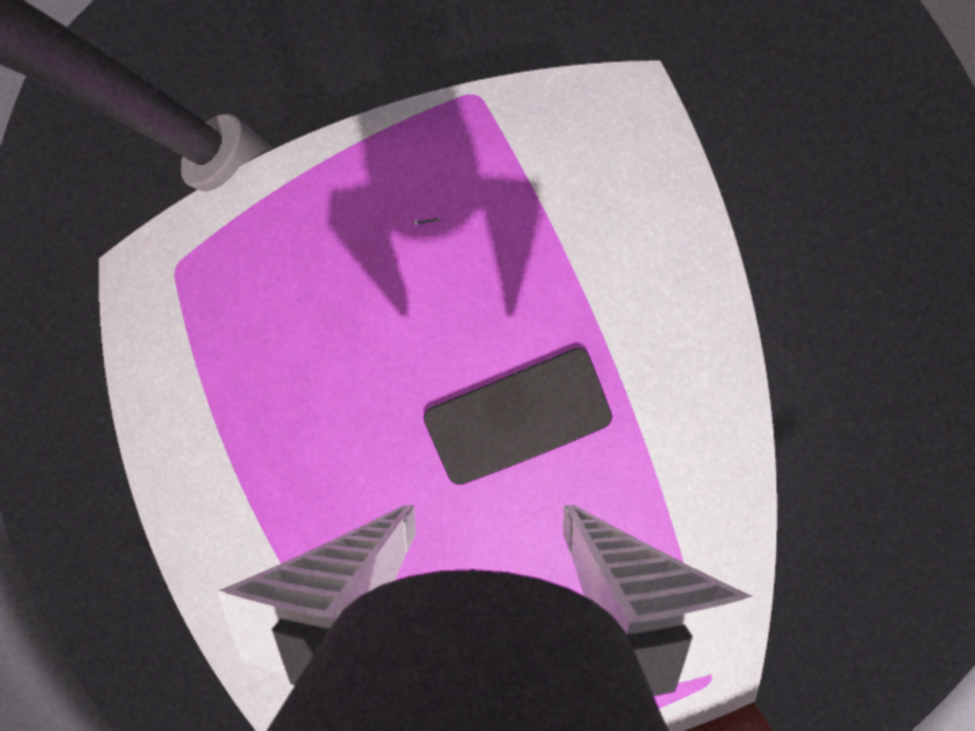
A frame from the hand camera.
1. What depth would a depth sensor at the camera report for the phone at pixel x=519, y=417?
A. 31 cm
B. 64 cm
A
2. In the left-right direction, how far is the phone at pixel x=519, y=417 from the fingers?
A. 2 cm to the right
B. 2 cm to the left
A
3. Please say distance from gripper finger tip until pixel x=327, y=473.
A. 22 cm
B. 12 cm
A
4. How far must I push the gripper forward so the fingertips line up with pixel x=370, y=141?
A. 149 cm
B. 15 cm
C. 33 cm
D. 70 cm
B
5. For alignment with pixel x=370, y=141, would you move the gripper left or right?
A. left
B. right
A
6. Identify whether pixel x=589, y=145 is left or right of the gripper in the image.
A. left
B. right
B
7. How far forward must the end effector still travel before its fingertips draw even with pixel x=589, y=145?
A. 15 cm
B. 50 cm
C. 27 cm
A
